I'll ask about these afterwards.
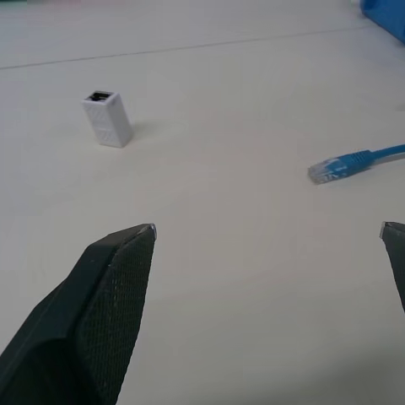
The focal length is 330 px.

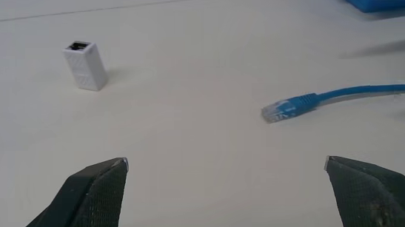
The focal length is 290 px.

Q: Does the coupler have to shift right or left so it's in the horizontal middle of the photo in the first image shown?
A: Right.
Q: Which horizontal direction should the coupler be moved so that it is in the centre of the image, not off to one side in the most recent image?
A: Right.
